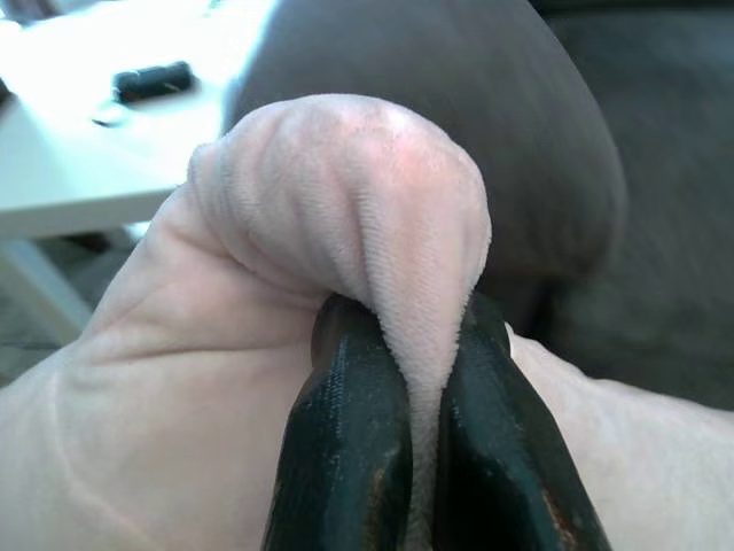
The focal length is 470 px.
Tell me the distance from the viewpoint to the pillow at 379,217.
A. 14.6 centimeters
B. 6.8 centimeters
B
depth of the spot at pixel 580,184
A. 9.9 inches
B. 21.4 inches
A
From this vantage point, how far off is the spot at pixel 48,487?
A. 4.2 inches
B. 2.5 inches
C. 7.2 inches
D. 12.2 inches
A
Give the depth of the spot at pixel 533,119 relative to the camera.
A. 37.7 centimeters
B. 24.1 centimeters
B
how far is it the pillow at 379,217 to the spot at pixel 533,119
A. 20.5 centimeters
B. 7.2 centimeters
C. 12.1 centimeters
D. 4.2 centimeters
A
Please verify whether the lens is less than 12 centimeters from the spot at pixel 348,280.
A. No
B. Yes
B
